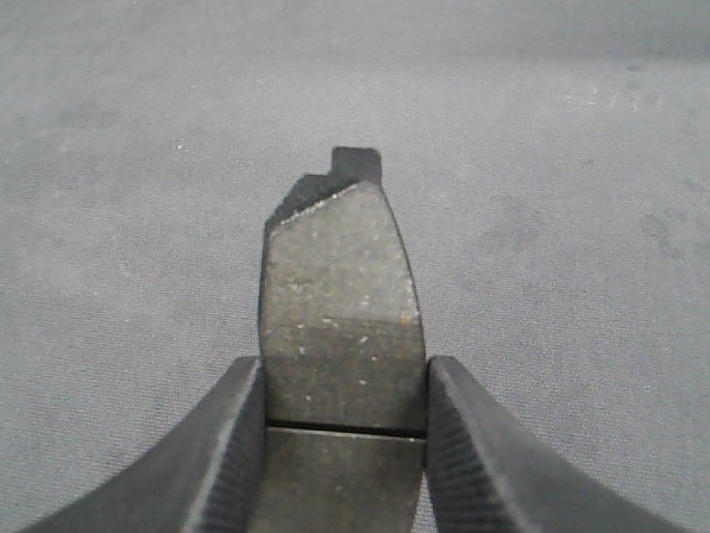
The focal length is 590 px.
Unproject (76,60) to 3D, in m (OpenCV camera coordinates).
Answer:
(-0.324, -0.241, 0.682)

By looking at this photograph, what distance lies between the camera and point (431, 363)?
0.114 m

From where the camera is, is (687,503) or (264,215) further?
(264,215)

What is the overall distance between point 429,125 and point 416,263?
167mm

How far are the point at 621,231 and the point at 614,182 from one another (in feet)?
0.178

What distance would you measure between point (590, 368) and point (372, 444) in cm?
30.0

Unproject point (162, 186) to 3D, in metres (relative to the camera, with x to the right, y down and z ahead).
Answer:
(-0.174, -0.073, 0.530)

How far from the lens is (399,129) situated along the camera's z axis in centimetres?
55.4

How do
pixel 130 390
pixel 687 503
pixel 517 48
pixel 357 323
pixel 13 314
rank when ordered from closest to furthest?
1. pixel 357 323
2. pixel 687 503
3. pixel 130 390
4. pixel 13 314
5. pixel 517 48

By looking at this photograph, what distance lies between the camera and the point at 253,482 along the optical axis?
4.14 inches

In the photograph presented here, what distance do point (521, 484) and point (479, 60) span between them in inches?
23.59

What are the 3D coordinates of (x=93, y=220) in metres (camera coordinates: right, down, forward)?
(-0.227, -0.040, 0.510)

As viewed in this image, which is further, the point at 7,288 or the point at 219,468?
the point at 7,288

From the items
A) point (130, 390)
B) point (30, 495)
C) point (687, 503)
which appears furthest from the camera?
point (130, 390)

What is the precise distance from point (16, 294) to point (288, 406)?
16.86 inches

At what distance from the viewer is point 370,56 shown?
63.5 cm

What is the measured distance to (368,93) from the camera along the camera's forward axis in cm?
59.3

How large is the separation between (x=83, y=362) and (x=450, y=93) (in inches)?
15.99

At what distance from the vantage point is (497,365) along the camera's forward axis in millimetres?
390

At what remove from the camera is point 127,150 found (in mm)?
566

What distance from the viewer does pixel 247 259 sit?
1.533 ft

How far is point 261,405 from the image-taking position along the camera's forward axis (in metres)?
0.107

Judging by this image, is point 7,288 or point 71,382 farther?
point 7,288
